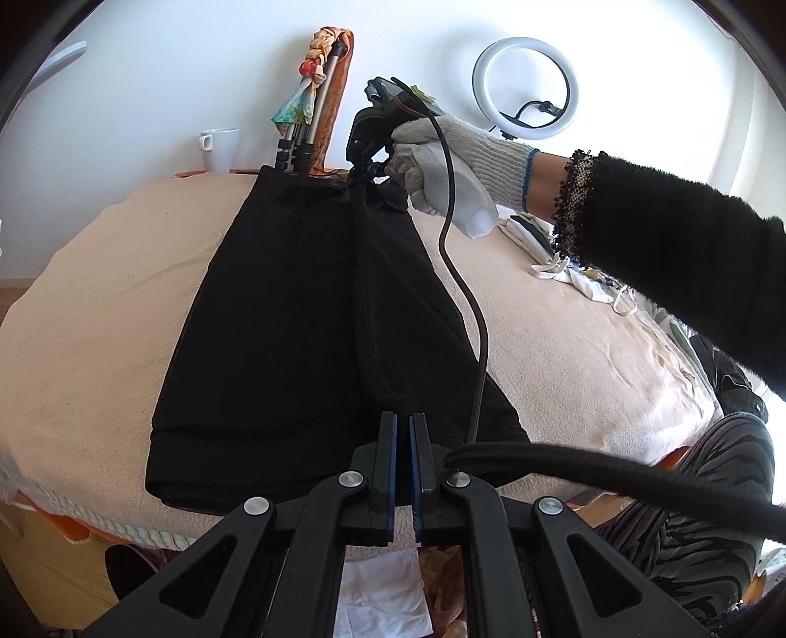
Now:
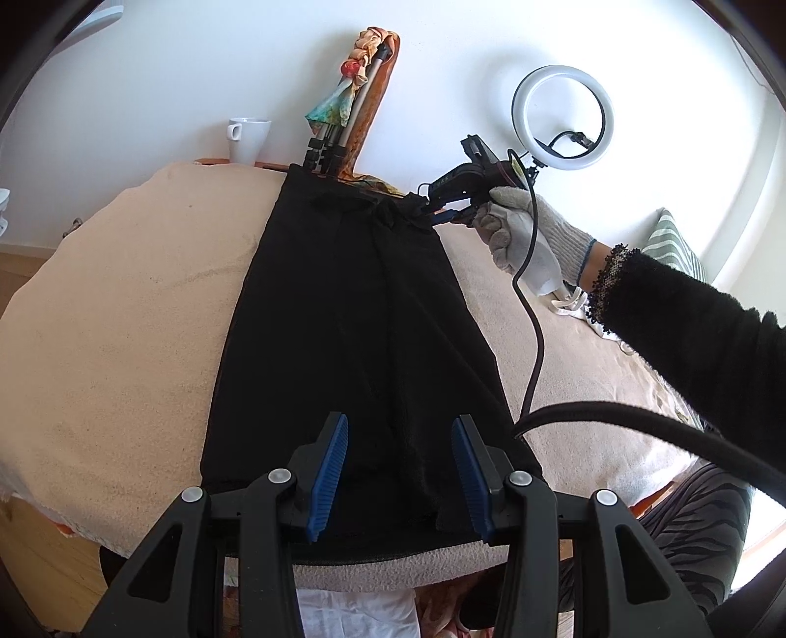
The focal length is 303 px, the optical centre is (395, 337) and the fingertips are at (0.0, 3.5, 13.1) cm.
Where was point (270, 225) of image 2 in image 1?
[237, 219]
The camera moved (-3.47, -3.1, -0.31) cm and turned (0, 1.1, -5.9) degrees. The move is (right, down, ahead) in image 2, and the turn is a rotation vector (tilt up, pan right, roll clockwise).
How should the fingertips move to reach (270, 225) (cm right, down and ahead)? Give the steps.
Same point in image 1: (237, 219)
Lens distortion: too large to triangulate
Depth ~ 28.4 cm
Right of the camera ~ -13.2 cm
Down from the camera ~ -11.9 cm
From the fingertips = (right, down, depth) - fingertips = (-13.2, -11.9, 28.4) - (0.0, 3.5, 13.1) = (-13.2, -15.4, 15.3) cm
Between the fingers? no
